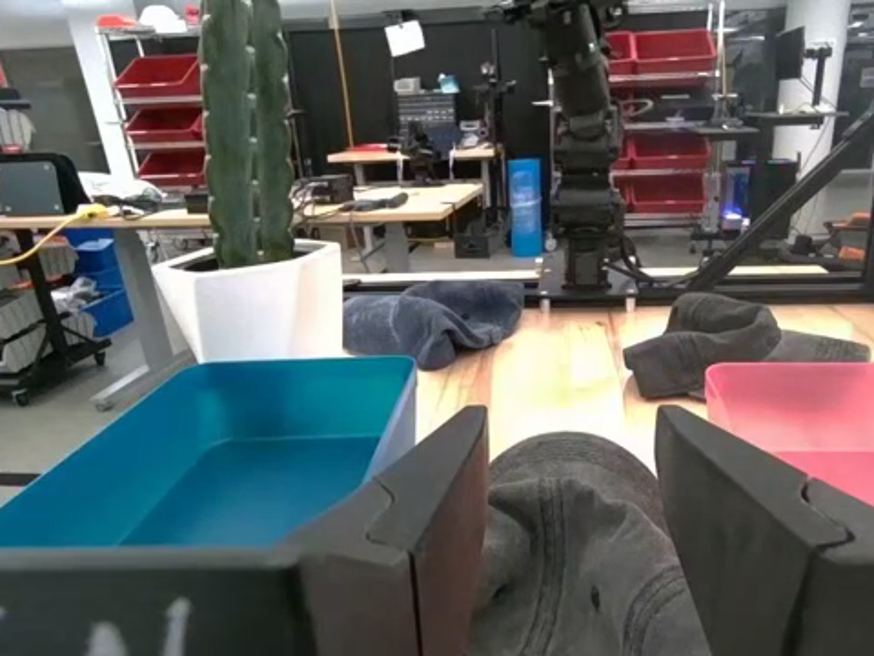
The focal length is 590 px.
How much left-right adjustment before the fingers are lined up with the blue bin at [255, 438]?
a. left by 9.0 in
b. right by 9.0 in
a.

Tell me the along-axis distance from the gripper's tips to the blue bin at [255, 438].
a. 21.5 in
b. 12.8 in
b.

